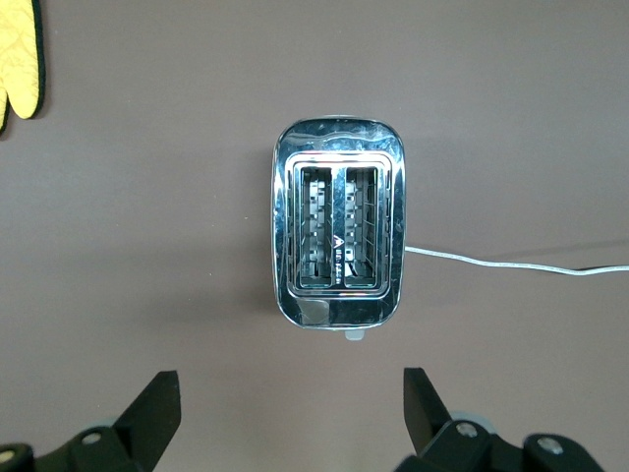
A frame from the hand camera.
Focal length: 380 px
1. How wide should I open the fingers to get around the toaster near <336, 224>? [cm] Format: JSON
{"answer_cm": 15.4}
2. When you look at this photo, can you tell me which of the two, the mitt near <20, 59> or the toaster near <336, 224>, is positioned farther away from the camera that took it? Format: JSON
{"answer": "mitt"}
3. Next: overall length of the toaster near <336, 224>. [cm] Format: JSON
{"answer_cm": 24.5}
